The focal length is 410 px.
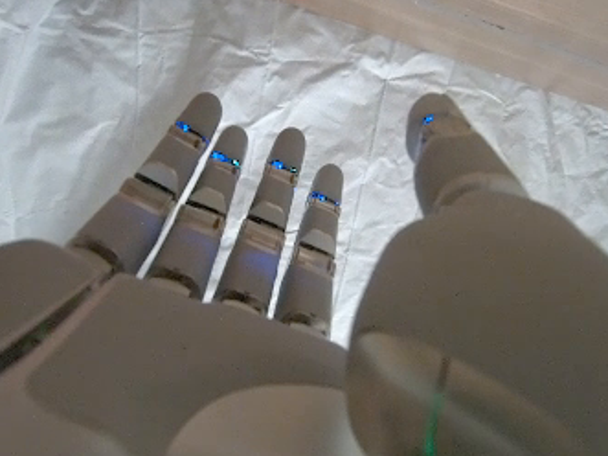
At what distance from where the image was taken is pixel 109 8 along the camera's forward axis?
0.600 metres

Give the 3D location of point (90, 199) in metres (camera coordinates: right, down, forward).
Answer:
(-0.362, -0.046, 0.683)

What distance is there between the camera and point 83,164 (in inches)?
26.34

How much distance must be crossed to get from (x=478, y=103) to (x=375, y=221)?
0.862 feet

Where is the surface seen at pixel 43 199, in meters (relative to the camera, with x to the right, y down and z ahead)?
(-0.445, -0.046, 0.684)

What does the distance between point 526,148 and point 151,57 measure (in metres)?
0.672

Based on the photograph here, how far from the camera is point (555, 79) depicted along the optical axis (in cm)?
59.5

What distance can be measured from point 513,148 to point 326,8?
42.5 centimetres

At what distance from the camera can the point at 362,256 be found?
30.56 inches

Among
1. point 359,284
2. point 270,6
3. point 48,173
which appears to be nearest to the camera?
point 270,6

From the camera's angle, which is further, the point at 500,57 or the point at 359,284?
the point at 359,284

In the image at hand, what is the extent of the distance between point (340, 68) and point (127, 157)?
0.375 metres

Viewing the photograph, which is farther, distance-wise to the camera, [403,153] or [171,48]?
[403,153]

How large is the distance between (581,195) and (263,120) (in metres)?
0.627

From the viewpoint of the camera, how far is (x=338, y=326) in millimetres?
814

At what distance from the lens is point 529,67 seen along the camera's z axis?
0.556 m

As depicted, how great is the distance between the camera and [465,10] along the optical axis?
1.246 feet

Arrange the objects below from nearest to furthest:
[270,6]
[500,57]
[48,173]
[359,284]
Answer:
1. [500,57]
2. [270,6]
3. [48,173]
4. [359,284]

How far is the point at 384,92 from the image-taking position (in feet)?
2.246

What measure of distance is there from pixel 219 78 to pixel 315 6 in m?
0.175

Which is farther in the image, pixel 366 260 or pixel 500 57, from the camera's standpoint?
pixel 366 260

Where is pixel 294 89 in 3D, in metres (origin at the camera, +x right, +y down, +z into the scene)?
(-0.015, -0.209, 0.650)

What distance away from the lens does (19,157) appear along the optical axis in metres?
0.639
